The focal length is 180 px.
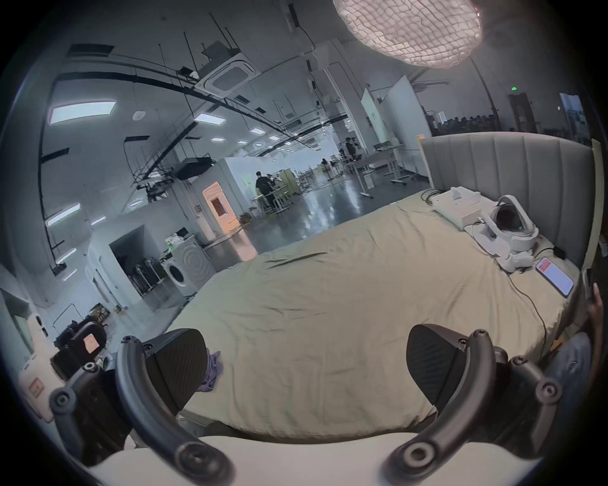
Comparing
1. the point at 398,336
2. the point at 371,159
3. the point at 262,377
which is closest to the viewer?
the point at 398,336

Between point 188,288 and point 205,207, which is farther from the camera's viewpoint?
point 205,207

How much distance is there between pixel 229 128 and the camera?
19.692 ft

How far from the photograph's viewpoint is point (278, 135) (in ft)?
21.815

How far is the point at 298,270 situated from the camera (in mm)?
905

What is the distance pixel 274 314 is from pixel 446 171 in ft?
3.882

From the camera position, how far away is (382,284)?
0.557m

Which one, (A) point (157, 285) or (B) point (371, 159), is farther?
(A) point (157, 285)

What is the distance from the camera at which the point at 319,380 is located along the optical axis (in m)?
0.352

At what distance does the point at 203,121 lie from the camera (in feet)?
11.500

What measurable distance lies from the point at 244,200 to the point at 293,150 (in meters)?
2.868

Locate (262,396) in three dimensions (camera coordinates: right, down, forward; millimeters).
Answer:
(-109, 401, 352)

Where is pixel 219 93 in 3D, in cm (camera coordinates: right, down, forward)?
(-172.9, -305.5, 256.8)

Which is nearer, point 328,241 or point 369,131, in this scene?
point 328,241

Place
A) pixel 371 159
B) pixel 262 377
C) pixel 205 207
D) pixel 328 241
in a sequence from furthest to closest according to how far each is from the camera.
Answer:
pixel 205 207
pixel 371 159
pixel 328 241
pixel 262 377

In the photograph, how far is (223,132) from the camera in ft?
19.819

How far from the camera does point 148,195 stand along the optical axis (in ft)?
17.737

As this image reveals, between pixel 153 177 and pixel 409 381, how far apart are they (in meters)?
8.282

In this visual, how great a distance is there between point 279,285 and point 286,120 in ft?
25.608

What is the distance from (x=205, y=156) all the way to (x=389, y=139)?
22.856 feet

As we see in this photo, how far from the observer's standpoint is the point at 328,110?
5.939m

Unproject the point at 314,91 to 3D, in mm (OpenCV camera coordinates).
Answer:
(440, -6096, 5555)

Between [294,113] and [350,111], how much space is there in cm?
270.0
